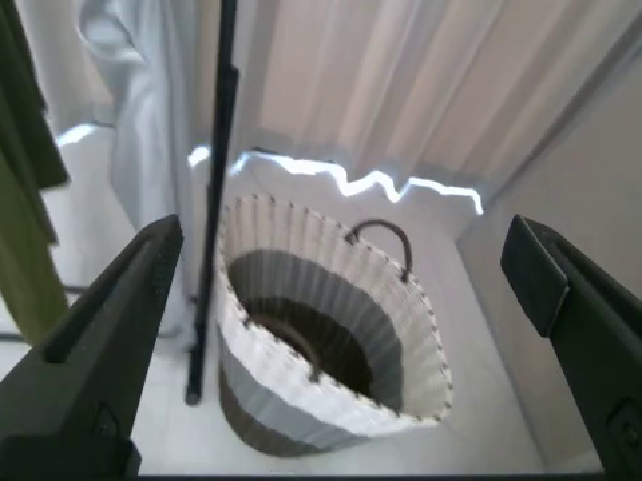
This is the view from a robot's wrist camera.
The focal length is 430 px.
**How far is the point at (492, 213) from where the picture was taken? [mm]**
1561 millimetres, roughly.

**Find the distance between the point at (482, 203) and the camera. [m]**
The depth is 1.820 metres.

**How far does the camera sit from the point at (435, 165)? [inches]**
I'd estimate 68.4 inches.

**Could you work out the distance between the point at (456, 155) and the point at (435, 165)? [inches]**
That's roughly 3.5 inches.

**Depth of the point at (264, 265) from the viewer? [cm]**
Somewhere near 100.2 centimetres.

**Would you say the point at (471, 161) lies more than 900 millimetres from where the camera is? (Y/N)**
Y

